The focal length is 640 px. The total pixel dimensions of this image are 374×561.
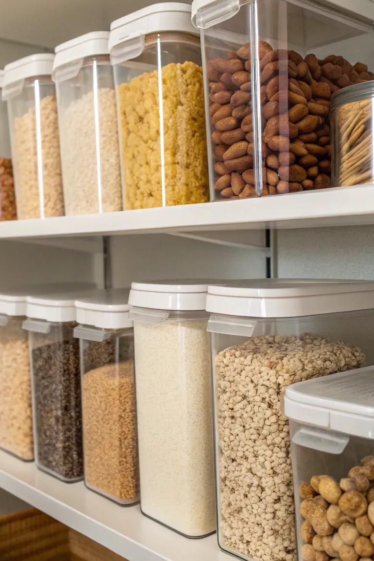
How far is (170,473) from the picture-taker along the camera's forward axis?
0.81 m

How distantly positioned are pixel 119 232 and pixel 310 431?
15.1 inches

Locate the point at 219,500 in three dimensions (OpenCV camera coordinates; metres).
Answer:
(0.04, 0.25, 0.75)

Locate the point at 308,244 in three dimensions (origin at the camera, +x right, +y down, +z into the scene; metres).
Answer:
(0.20, -0.06, 1.05)

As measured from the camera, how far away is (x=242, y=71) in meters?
0.66

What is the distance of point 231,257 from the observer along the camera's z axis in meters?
1.20

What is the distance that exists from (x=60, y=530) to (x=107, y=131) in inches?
32.5

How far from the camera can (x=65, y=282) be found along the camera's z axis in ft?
4.57

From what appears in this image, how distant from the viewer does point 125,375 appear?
90cm

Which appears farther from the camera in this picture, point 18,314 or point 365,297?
point 18,314

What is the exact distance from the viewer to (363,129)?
0.60m

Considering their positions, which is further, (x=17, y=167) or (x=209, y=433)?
(x=17, y=167)

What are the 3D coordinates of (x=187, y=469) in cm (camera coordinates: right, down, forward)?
(0, 23, 79)

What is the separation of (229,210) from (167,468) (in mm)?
351

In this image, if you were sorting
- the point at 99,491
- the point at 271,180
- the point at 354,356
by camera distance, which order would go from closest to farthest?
the point at 271,180
the point at 354,356
the point at 99,491

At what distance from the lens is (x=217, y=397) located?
731mm

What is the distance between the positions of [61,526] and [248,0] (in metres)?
1.05

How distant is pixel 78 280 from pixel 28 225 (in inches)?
23.9

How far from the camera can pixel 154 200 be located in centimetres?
78

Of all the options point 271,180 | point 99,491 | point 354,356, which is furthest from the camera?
point 99,491

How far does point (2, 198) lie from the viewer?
1.09m

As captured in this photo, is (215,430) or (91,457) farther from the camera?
(91,457)

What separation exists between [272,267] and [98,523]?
511 mm
